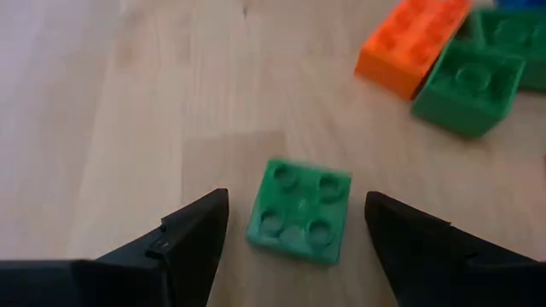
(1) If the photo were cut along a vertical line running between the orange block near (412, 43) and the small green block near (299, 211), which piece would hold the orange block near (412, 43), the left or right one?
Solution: right
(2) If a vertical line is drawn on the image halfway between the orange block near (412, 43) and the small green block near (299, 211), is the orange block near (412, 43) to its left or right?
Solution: right
